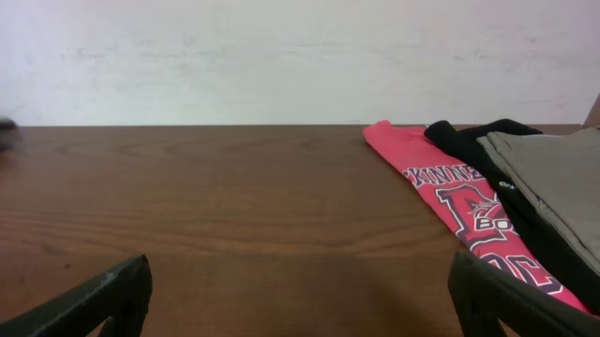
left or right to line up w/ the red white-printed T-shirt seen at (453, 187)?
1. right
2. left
1
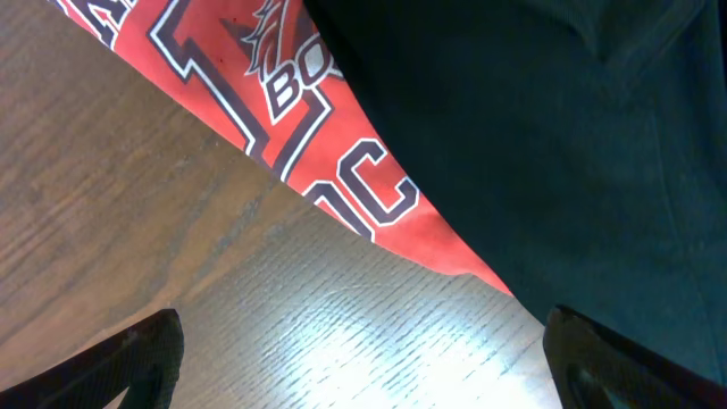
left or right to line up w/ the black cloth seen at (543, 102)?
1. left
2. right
2
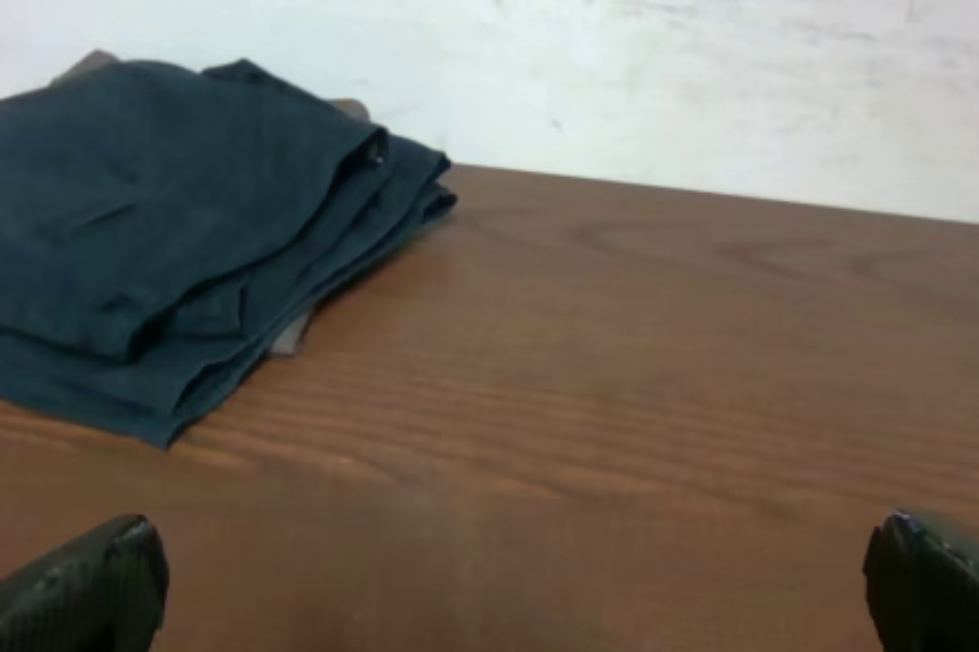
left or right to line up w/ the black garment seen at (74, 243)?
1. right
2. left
2
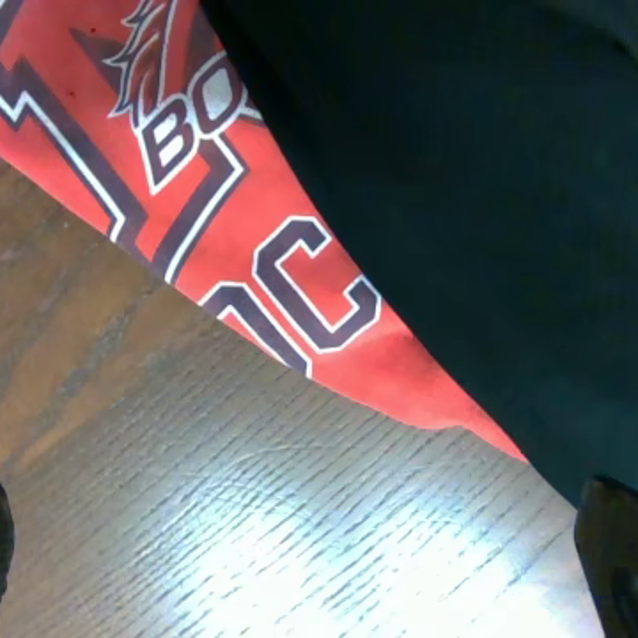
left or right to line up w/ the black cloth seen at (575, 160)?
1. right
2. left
1
